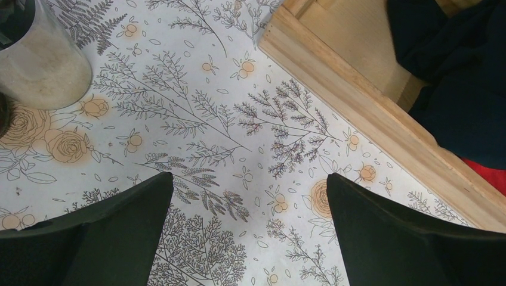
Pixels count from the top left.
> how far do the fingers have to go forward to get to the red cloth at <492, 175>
3 in
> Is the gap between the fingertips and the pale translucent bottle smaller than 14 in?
Yes
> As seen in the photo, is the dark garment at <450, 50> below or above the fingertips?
Above
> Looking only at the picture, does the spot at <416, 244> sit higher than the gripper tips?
No
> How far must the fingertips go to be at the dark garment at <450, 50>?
11 in
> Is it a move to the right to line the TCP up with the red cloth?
Yes
